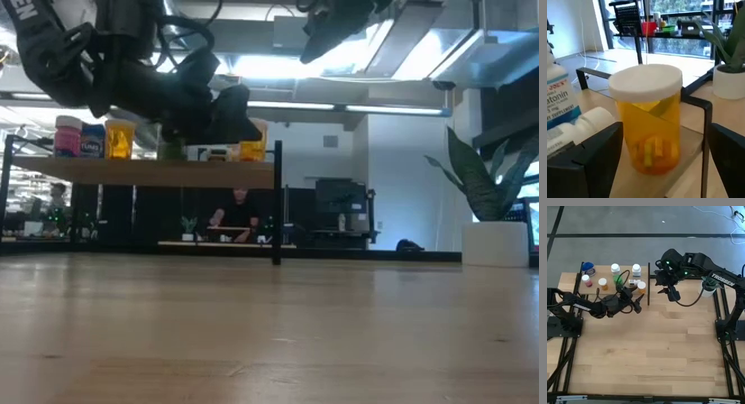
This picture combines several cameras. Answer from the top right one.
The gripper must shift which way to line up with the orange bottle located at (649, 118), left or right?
It's left for the orange bottle located at (649, 118).
